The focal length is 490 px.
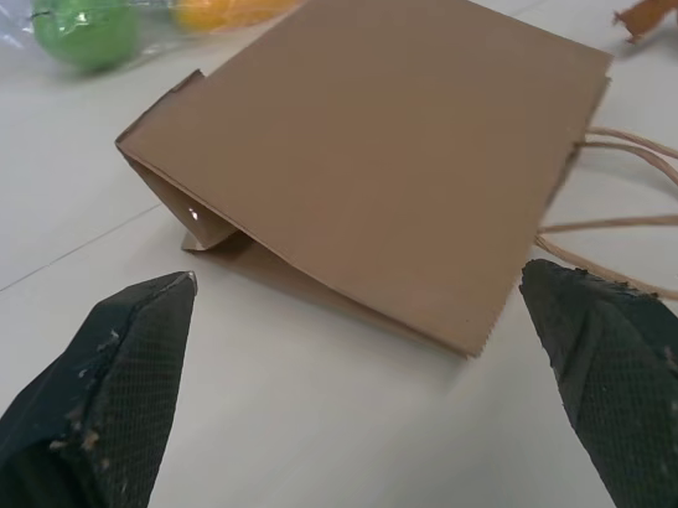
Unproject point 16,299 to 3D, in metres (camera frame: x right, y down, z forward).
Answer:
(-0.171, 0.024, 0.255)

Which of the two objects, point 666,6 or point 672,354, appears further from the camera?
point 666,6

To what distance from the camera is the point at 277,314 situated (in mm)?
215

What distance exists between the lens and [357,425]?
0.594ft

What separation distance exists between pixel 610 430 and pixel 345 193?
138 millimetres

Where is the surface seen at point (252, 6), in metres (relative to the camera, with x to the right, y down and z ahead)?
(-0.073, -0.211, 0.410)

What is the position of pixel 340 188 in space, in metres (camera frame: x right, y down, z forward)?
(0.001, -0.026, 0.198)

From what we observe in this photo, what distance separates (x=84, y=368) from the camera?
63 mm

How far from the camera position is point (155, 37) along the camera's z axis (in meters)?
0.398

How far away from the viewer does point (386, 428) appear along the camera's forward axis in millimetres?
179

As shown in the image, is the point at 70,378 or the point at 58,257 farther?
the point at 58,257

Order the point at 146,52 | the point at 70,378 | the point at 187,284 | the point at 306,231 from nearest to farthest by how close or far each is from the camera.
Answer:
1. the point at 70,378
2. the point at 187,284
3. the point at 306,231
4. the point at 146,52

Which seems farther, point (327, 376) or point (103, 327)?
point (327, 376)

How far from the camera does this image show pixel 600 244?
0.221 metres

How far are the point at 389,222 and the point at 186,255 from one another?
4.43 inches

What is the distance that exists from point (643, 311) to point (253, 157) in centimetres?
15.9

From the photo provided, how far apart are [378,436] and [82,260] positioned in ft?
0.616

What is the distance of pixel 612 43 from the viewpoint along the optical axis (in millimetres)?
327

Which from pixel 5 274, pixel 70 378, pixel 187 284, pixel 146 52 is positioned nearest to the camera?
pixel 70 378

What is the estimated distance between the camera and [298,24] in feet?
0.838

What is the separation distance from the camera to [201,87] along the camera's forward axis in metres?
0.219

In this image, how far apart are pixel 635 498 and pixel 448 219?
13.3 centimetres
